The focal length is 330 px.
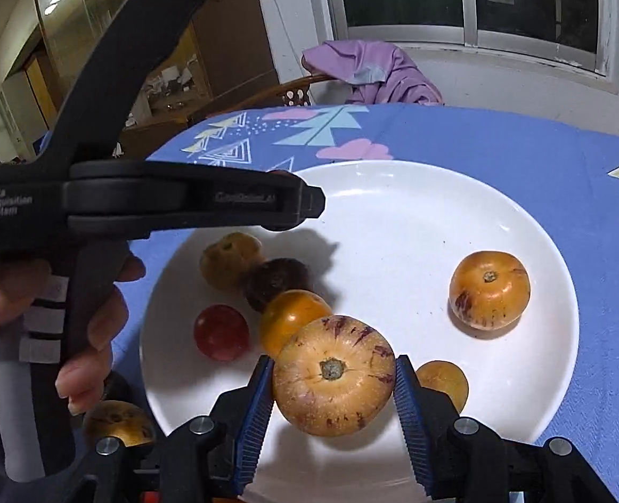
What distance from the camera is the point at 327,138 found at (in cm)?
39.1

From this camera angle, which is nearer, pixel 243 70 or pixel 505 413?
pixel 505 413

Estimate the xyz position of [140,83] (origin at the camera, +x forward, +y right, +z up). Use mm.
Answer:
(87, -56, 56)

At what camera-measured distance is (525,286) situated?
0.138 metres

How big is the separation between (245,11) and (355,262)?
4.243 feet

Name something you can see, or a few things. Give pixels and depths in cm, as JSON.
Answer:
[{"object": "speckled orange fruit", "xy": [334, 382], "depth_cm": 11.0}]

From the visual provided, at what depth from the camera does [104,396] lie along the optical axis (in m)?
0.167

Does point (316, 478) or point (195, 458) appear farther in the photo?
point (316, 478)

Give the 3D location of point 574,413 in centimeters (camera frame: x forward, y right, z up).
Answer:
(11.6, 14.1, -8.4)

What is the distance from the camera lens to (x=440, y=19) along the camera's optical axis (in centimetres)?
98.0

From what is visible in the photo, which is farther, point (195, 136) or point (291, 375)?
point (195, 136)

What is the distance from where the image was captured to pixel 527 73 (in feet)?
2.786

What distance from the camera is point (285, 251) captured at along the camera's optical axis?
245 millimetres

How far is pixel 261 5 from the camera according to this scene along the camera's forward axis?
3.561ft

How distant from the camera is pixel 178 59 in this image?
1.299 m

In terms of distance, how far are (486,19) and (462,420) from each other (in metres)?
1.368

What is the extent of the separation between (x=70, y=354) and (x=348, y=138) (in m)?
0.361

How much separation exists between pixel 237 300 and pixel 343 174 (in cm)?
13.6
